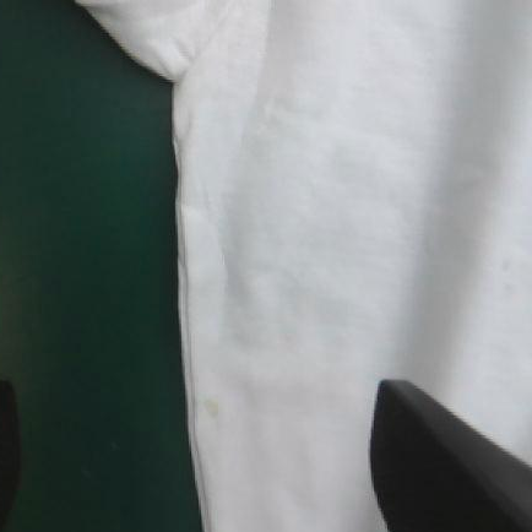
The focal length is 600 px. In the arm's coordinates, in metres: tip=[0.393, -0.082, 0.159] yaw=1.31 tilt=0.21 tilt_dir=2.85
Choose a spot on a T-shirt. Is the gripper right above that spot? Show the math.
T-shirt: pixel (385, 156)
Going straight down, the gripper lands at: (196, 328)
Gap right in the picture ≈ 0.059 m
Gap up in the picture ≈ 0.052 m
Picture right, in the arm's axes = (cos(yaw), sin(yaw)) = (cos(1.31), sin(1.31)) = (0.258, 0.966)
Picture up, in the arm's axes = (-sin(yaw), cos(yaw)) = (-0.966, 0.258)
Move = gap right × picture right + gap up × picture up = 0.059 × (0.258, 0.966) + 0.052 × (-0.966, 0.258) = (-0.035, 0.070) m
New position = tip + move = (0.393, -0.082) + (-0.035, 0.070) = (0.358, -0.012) m
Distance to move = √((-0.035)² + 0.070²) = 0.078 m
Lined up (within 0.02 m)? 0.078 ≥ 0.02, so no
